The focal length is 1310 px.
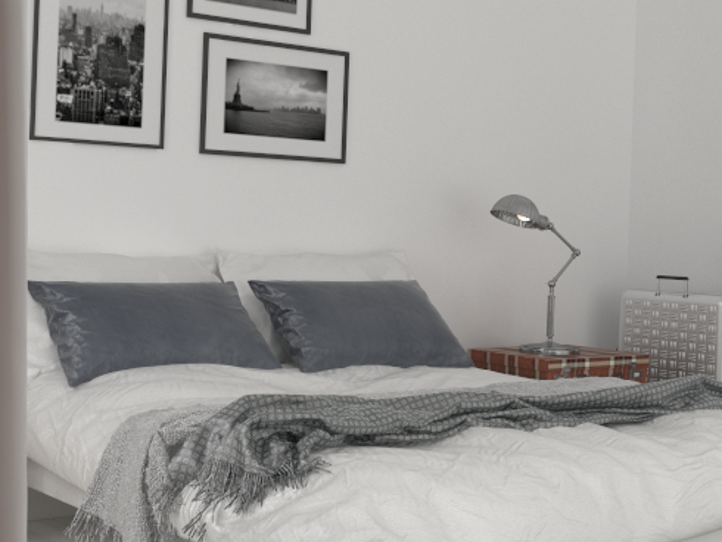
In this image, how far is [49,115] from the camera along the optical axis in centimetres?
485

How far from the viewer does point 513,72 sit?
6271mm

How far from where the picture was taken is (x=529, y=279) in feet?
21.0

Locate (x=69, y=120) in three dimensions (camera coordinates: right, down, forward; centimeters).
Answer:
(-108, -57, 490)

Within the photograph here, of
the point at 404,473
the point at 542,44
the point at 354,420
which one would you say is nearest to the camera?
the point at 404,473

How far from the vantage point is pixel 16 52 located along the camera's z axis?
76 cm

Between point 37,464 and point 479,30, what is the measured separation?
3022 millimetres

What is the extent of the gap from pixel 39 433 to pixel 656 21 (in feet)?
13.3

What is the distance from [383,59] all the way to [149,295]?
180cm

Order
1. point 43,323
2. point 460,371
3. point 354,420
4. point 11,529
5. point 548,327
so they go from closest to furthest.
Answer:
1. point 11,529
2. point 354,420
3. point 43,323
4. point 460,371
5. point 548,327

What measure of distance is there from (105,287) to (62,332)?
237mm

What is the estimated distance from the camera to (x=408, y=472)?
3.12m

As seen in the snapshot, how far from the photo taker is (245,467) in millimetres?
3168

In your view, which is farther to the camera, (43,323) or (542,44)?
(542,44)

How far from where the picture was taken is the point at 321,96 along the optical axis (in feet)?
18.3

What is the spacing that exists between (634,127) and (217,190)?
2543 mm

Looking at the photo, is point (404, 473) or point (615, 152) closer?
point (404, 473)

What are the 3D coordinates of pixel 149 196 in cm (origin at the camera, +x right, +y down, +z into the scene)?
(-82, -29, 513)

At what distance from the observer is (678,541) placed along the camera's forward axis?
3.50 meters

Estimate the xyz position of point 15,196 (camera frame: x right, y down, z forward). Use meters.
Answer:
(-0.20, -0.04, 0.76)

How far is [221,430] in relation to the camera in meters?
3.41

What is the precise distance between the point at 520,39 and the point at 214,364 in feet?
8.60

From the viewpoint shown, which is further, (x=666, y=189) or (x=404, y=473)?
(x=666, y=189)
